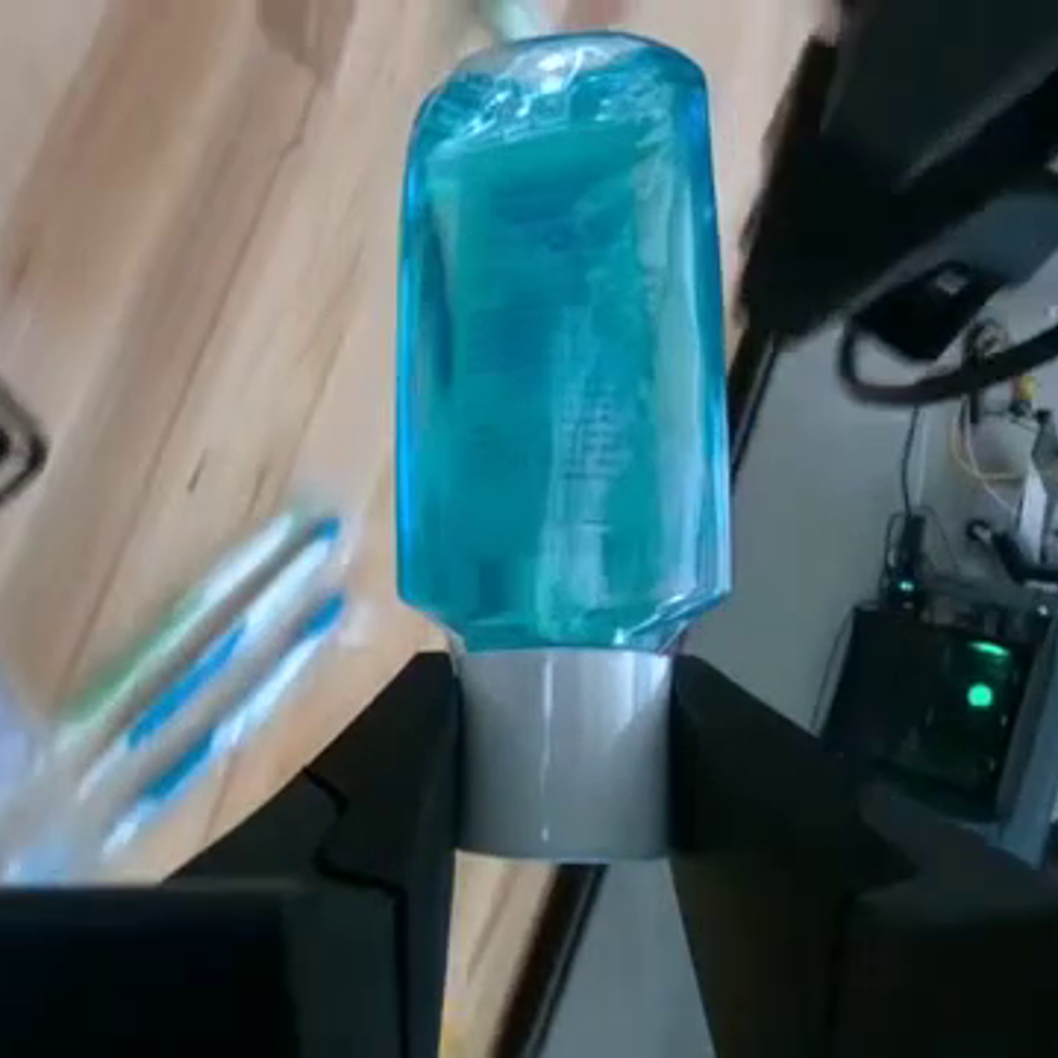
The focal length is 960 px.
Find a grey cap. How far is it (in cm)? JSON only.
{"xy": [565, 756], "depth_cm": 8.9}
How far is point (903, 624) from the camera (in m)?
2.873
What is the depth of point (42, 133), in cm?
29.4
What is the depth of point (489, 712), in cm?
9.2
